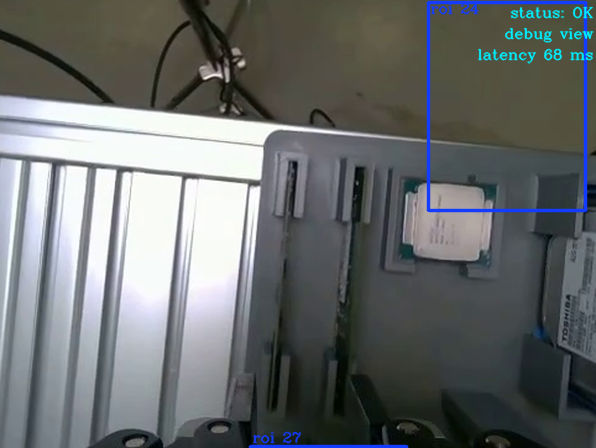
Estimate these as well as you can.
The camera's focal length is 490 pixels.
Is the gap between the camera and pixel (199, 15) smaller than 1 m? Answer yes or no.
yes
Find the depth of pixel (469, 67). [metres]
about 1.168 m
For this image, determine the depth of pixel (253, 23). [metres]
about 1.117 m
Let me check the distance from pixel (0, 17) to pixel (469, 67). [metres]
about 1.108 m
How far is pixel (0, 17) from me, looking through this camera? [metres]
about 1.061 m
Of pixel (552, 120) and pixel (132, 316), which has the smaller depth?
pixel (132, 316)
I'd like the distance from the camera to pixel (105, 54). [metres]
about 1.083 m
